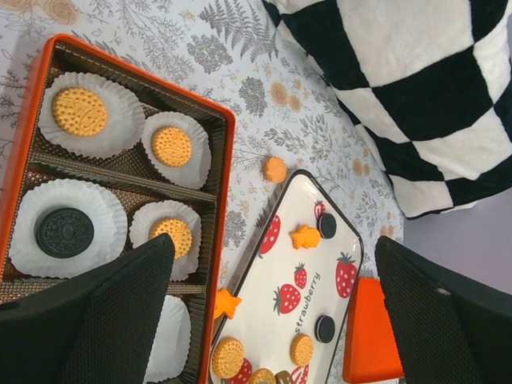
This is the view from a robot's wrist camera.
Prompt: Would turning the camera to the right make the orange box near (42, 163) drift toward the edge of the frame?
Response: yes

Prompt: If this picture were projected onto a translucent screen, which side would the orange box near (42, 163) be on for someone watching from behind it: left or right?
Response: right

